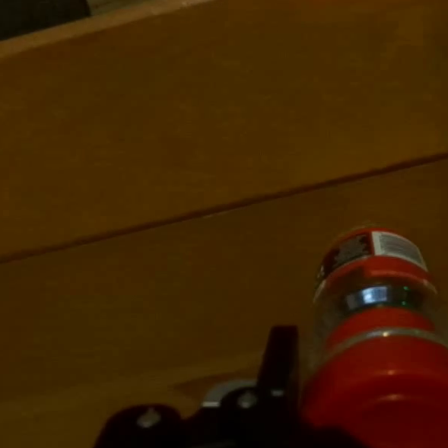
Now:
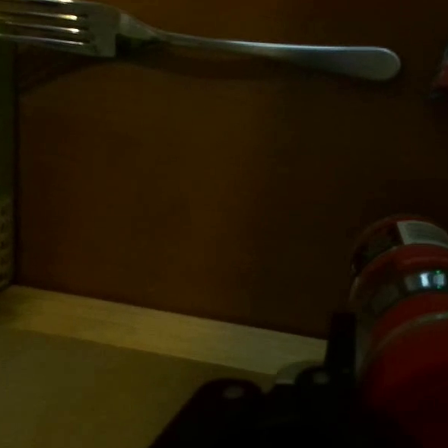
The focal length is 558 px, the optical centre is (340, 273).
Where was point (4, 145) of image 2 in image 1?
out of view
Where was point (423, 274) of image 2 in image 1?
moved
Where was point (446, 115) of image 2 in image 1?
out of view
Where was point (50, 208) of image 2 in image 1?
out of view
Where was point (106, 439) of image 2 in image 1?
out of view
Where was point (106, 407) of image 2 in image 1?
out of view
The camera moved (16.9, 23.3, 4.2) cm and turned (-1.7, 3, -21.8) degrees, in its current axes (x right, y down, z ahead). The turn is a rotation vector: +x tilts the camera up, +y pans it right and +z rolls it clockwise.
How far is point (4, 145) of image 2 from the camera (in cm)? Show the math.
In image 1: out of view, so can't triangulate
Depth by eye ≈ 27.1 cm
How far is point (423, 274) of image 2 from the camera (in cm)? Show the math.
In image 1: it moved, so can't triangulate
Depth by eye ≈ 16.6 cm
